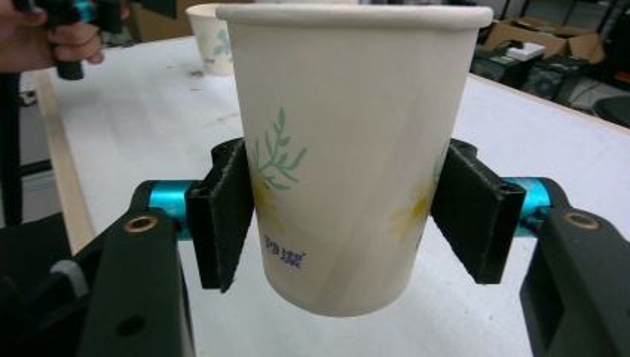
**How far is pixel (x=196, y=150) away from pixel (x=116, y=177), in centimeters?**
7.0 centimeters

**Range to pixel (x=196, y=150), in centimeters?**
30.5 centimeters

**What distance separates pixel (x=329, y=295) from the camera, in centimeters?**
8.7 centimeters

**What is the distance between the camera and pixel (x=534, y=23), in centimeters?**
233.5 centimeters

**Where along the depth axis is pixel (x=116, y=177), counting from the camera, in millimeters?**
272 millimeters

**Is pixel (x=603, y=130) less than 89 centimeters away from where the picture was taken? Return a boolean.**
True

